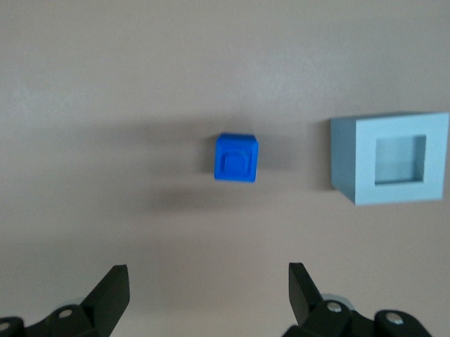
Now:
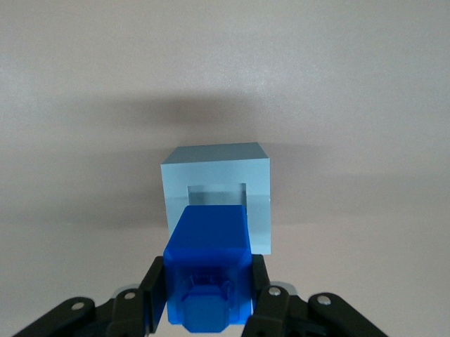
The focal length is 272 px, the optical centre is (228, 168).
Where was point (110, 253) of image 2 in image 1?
[263, 217]
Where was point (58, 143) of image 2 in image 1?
[226, 119]
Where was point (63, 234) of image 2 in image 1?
[223, 200]
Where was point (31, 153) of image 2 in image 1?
[202, 129]
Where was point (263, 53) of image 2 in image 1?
[409, 32]
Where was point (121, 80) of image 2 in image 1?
[285, 62]
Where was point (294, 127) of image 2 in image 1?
[435, 96]
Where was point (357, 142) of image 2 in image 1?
out of view
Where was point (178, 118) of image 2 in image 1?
[332, 93]
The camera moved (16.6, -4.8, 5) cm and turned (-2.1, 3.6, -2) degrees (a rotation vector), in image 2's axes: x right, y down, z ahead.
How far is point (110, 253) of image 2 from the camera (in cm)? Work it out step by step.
In image 1: (263, 217)
Lens distortion: small
Without the rotation = (263, 217) rotated by (2.1, -3.6, 2) degrees = (244, 207)
Disparity in x = 244 - 110 = 134 px
Pixels from centre = 244 - 228 = 16 px
Depth = (focal length * move right - pixels from centre * move ahead) / disparity = (272 * 16.6 - 16 * 5) / 134 = (4515.2 - 80) / 134 = 4435.2 / 134 = 33.1 cm
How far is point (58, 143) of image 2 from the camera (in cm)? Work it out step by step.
In image 1: (226, 119)
Lens distortion: small
Without the rotation = (226, 119) rotated by (2.1, -3.6, 2) degrees = (211, 108)
Disparity in x = 211 - 58 = 153 px
Pixels from centre = 211 - 228 = -17 px
Depth = (focal length * move right - pixels from centre * move ahead) / disparity = (272 * 16.6 - (-17) * 5) / 153 = (4515.2 - (-85)) / 153 = 4600.2 / 153 = 30.1 cm
